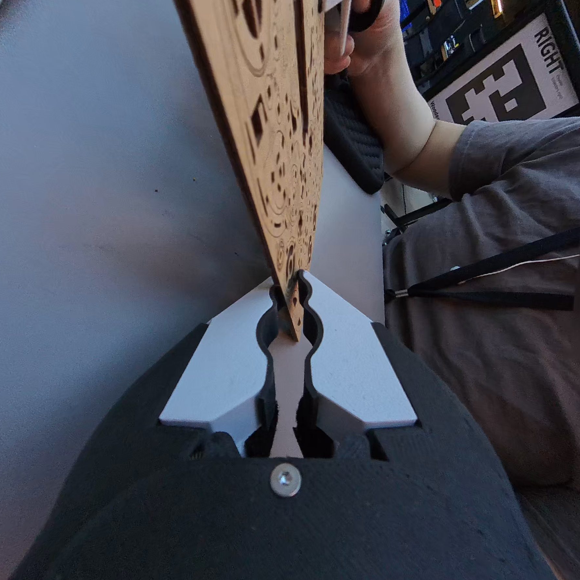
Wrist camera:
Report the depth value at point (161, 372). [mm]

77 millimeters

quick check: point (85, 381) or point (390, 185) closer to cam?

point (85, 381)

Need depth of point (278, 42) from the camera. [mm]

82 millimeters

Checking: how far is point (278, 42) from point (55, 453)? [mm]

151 millimeters

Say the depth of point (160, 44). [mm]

160 millimeters

